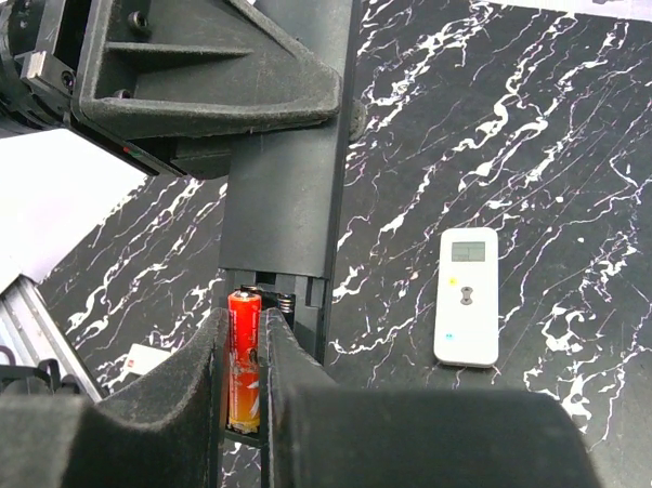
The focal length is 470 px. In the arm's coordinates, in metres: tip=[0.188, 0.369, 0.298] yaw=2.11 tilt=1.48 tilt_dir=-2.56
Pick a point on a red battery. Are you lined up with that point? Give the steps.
Red battery: pixel (244, 302)
Going straight down, the gripper lands at: (402, 475)
Error right in the image ~ 0.006 m (measured parallel to the ground, though from here the point appears left of the landing spot)
Error up in the image ~ -0.002 m
Image right, in the arm's axes = (cos(yaw), sin(yaw)) = (cos(2.11), sin(2.11)) = (-0.513, 0.858)
Image up, in the arm's axes = (-sin(yaw), cos(yaw)) = (-0.858, -0.513)
Move = error right * image right + error up * image up = 0.006 * (-0.513, 0.858) + (-0.002) * (-0.858, -0.513) = (-0.001, 0.006) m
New position = tip + move = (0.188, 0.369) + (-0.001, 0.006) = (0.187, 0.375) m
Length of the move = sqrt((-0.001)**2 + 0.006**2) = 0.006 m
Lined up (within 0.02 m)? 0.006 < 0.02, so yes
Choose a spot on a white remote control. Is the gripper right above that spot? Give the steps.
White remote control: pixel (468, 276)
Going straight down, the gripper lands at: (402, 475)
Error right in the image ~ 0.086 m
Error up in the image ~ 0.152 m
Image right, in the arm's axes = (cos(yaw), sin(yaw)) = (cos(2.11), sin(2.11)) = (-0.513, 0.858)
Image up, in the arm's axes = (-sin(yaw), cos(yaw)) = (-0.858, -0.513)
Move = error right * image right + error up * image up = 0.086 * (-0.513, 0.858) + 0.152 * (-0.858, -0.513) = (-0.175, -0.004) m
New position = tip + move = (0.188, 0.369) + (-0.175, -0.004) = (0.013, 0.365) m
Length of the move = sqrt((-0.175)**2 + (-0.004)**2) = 0.175 m
Lined up (within 0.02 m)? 0.175 >= 0.02, so no
